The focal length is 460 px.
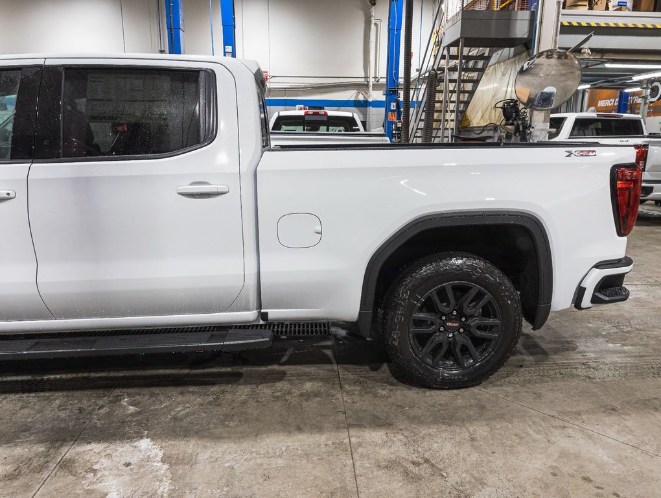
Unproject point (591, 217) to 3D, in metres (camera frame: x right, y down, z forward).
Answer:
(1.40, -0.17, 2.46)

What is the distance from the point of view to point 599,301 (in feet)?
8.46

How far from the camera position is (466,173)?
2.35m

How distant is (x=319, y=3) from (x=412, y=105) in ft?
17.5

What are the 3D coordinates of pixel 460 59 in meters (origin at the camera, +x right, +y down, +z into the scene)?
(2.47, -3.60, 8.73)

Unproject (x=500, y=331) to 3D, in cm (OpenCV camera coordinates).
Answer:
(95, 46, 258)

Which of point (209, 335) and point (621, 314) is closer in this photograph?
point (209, 335)

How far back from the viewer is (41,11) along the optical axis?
16266mm

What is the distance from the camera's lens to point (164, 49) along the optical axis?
16.4 metres

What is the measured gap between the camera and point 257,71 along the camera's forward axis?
257cm

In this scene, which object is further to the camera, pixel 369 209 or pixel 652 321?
pixel 652 321

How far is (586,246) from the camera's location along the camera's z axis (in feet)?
8.22

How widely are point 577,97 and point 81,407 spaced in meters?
14.8

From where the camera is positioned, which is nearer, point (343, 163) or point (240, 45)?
point (343, 163)

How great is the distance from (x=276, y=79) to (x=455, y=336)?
15939 mm

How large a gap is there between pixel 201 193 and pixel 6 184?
92 centimetres

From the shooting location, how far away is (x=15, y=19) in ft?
53.1

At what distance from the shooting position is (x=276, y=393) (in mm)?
2705

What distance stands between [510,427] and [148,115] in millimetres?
2444

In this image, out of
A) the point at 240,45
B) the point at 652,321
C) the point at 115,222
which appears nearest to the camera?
the point at 115,222

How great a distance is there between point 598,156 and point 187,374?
2697 millimetres

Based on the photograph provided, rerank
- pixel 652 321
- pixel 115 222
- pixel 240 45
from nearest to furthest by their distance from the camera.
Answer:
pixel 115 222, pixel 652 321, pixel 240 45

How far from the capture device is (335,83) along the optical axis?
669 inches
